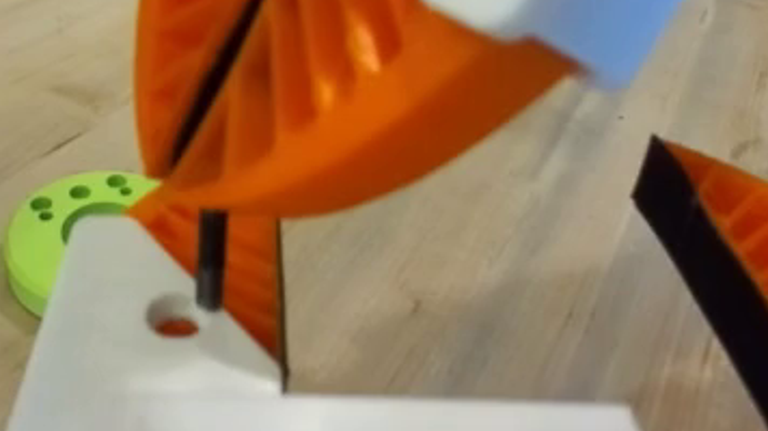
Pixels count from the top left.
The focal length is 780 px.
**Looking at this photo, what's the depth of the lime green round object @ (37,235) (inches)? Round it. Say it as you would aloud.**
fourteen inches

